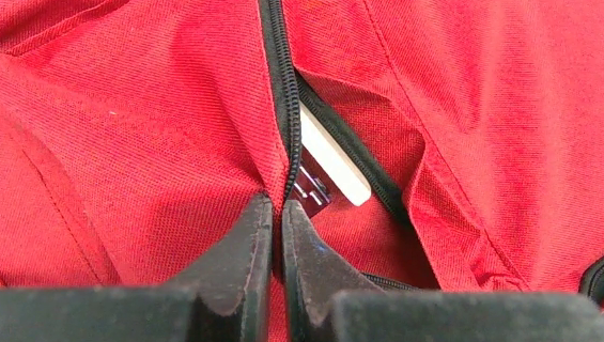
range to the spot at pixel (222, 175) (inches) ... 6.3
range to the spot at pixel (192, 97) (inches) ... 6.9
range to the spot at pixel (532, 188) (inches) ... 9.0
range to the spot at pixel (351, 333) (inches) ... 1.3
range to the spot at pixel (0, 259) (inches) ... 8.4
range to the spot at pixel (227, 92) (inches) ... 6.5
